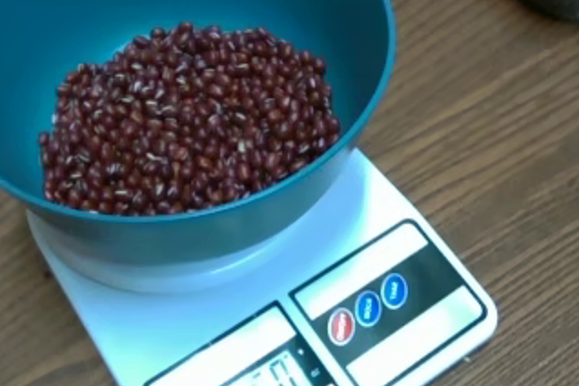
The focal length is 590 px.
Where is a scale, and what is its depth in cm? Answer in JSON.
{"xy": [268, 345], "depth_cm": 24.6}
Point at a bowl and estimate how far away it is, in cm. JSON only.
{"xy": [59, 2], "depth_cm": 26.1}
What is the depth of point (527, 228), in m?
0.290
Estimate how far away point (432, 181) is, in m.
0.305
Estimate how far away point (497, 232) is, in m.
0.290
